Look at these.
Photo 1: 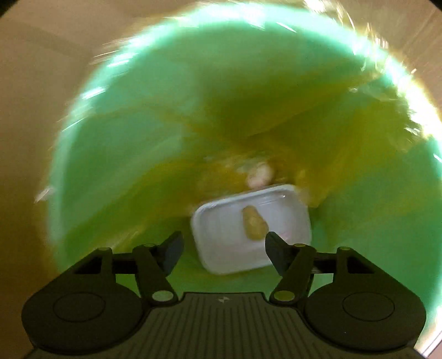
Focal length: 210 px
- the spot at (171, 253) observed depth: 98mm
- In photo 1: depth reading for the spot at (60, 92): 112mm
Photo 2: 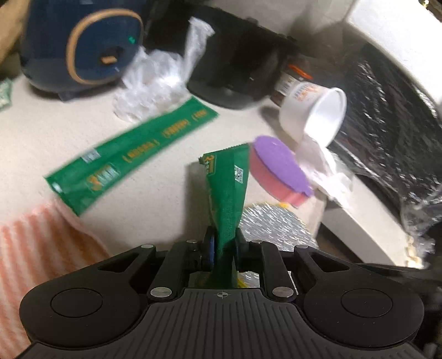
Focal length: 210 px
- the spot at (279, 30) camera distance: 452mm
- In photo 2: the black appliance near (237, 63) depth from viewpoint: 296mm
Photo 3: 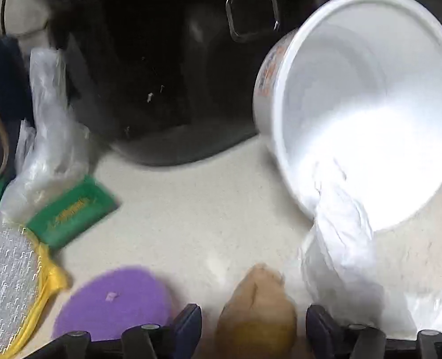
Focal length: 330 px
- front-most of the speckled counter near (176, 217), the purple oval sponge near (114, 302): the purple oval sponge
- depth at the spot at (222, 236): 217mm
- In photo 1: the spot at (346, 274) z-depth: 60mm
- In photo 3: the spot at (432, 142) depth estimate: 174mm
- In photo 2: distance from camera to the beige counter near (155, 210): 197mm
